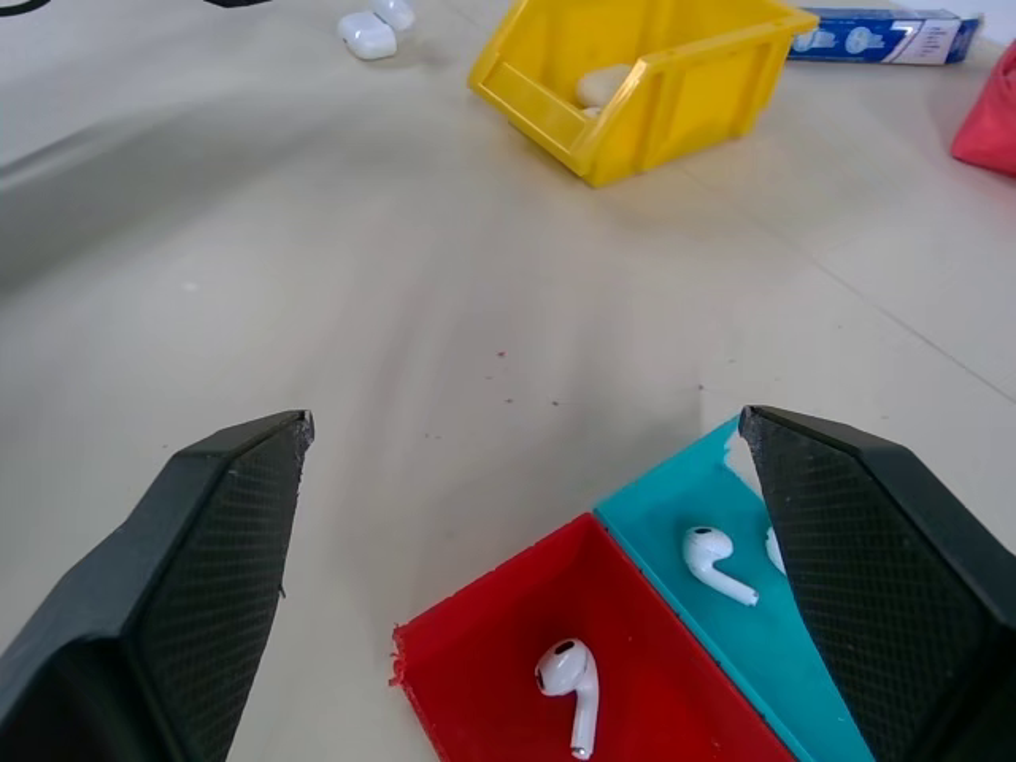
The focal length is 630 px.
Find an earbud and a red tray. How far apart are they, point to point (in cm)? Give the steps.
Earbud: at (565, 670), depth ≈ 18.5 cm
Red tray: at (505, 619), depth ≈ 20.8 cm
Offset across the image ≈ 1.9 cm
Depth offset = 20.8 - 18.5 = 2.3 cm
Distance = √(offset across the image² + depth offset²) = √(1.9² + 2.3²) = 3.0 cm
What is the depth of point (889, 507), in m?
0.067
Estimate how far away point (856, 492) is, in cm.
7.3
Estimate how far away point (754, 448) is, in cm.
10.3
